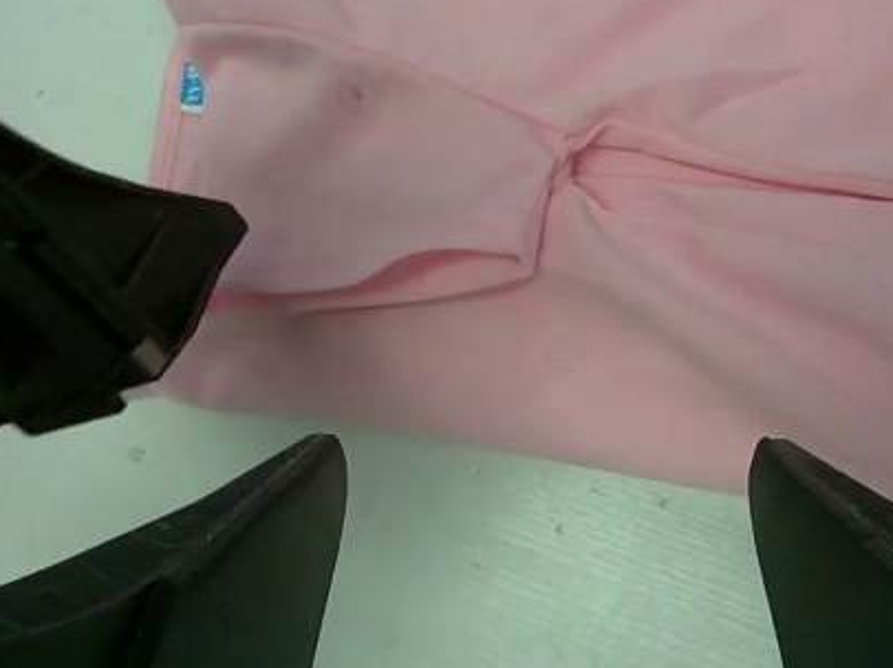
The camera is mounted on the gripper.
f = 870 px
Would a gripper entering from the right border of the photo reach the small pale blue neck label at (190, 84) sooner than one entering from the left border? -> no
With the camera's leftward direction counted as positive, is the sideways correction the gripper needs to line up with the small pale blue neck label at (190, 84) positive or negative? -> positive
